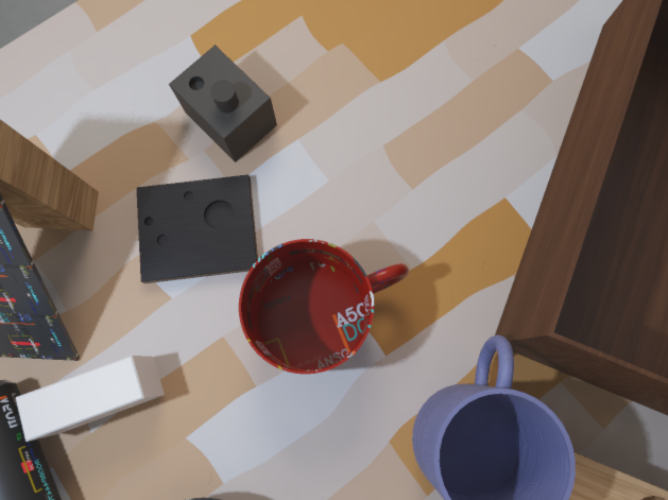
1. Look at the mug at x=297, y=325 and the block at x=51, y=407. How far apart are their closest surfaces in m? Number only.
0.084
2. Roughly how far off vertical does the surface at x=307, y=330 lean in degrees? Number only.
90
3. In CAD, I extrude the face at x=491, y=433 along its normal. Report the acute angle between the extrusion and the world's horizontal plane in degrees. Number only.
90
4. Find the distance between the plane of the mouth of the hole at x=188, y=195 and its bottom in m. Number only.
0.003
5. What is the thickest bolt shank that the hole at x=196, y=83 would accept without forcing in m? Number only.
0.012
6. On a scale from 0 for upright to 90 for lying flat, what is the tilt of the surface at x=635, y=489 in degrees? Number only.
90
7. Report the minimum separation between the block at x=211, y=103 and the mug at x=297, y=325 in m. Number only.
0.103
